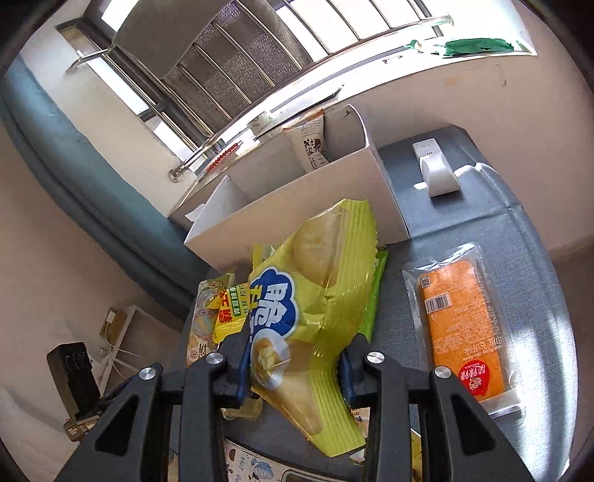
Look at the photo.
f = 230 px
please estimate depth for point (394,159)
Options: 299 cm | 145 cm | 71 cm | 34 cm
34 cm
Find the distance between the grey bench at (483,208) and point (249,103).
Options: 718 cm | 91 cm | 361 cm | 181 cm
91 cm
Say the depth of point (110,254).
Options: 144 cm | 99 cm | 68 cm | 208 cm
68 cm
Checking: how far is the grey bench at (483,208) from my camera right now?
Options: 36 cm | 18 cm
18 cm
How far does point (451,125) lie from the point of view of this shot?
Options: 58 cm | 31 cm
31 cm
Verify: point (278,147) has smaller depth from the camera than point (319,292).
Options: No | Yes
No
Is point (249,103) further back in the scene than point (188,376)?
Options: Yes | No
Yes
